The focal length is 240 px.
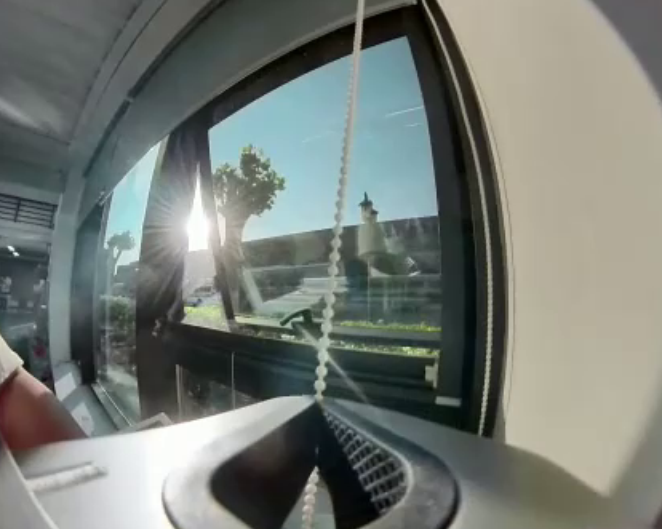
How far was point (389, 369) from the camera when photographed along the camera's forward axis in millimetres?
319

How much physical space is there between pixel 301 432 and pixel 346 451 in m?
0.019

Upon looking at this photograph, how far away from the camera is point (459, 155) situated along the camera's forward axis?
0.301 meters

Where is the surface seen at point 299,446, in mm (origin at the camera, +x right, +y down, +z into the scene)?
(-12, 74, 82)

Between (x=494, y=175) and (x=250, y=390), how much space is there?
0.551 metres

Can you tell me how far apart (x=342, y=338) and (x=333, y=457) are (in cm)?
30.5

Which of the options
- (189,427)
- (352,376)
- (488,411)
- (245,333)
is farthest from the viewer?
(245,333)

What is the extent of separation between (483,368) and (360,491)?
23.9 centimetres

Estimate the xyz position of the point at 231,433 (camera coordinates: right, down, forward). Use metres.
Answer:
(-0.034, 0.057, 0.066)

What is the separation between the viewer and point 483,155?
264 millimetres

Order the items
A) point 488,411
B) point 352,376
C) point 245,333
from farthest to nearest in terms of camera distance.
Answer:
1. point 245,333
2. point 352,376
3. point 488,411

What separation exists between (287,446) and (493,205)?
0.310 metres

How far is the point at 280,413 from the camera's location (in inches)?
3.28

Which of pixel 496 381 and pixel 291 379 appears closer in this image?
pixel 496 381

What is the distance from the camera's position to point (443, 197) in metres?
0.310

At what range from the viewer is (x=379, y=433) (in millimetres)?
71

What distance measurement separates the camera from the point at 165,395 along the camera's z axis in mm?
644

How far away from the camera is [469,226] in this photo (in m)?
0.288

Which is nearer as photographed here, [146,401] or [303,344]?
[303,344]

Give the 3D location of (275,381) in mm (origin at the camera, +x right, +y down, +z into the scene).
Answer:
(-102, 216, 409)

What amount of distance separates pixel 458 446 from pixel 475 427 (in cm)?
26.1

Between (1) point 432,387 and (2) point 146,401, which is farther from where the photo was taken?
(2) point 146,401

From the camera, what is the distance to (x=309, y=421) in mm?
89
